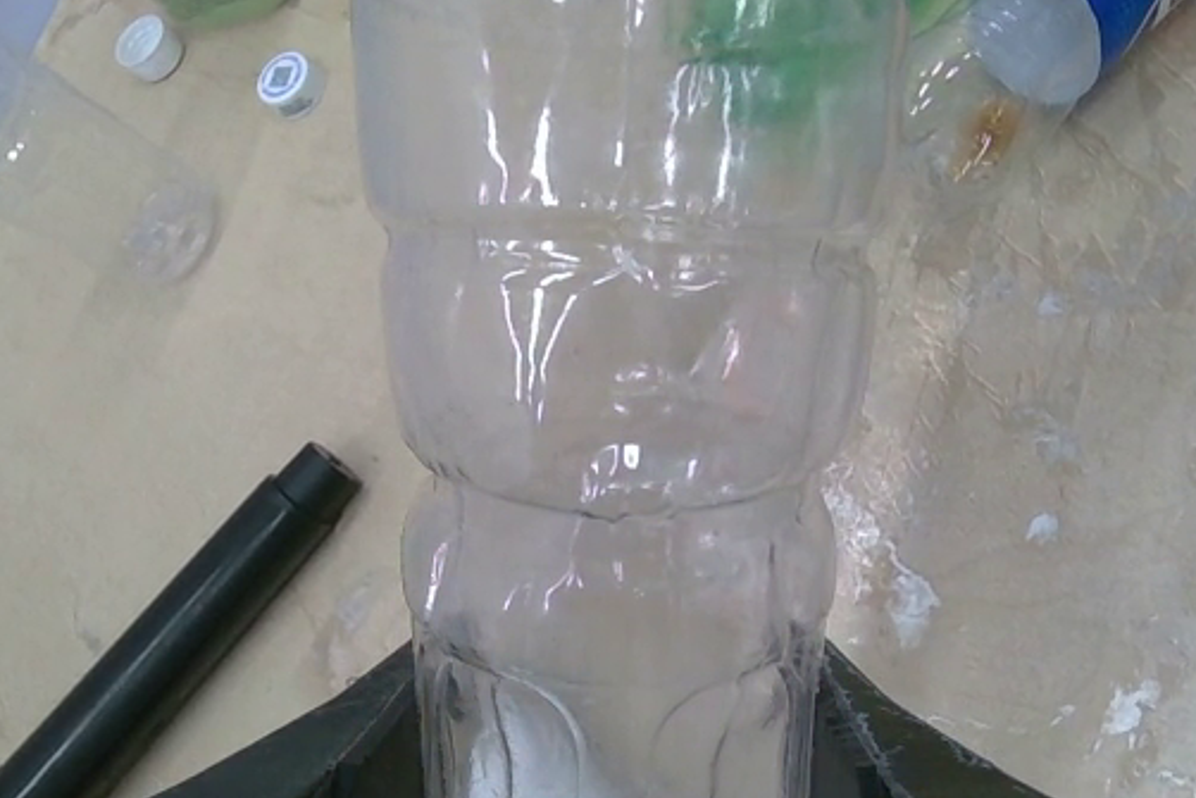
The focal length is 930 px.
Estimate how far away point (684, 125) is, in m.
0.079
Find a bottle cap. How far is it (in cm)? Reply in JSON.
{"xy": [151, 51], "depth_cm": 47.6}
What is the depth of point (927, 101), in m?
0.340
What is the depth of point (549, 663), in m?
0.090
